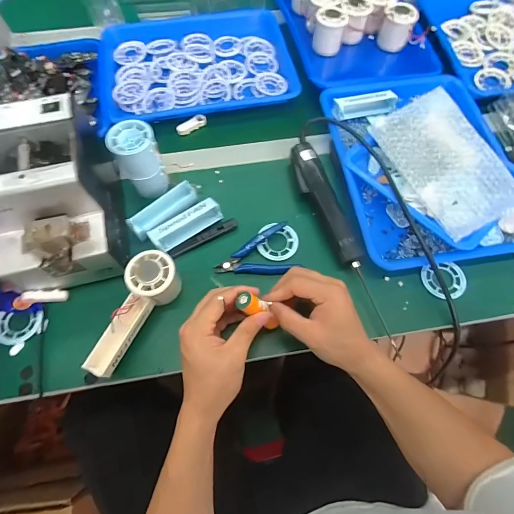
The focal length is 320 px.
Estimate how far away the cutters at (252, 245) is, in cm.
44.5
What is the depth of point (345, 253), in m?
0.435
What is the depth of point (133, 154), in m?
0.424
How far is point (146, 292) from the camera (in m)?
0.366
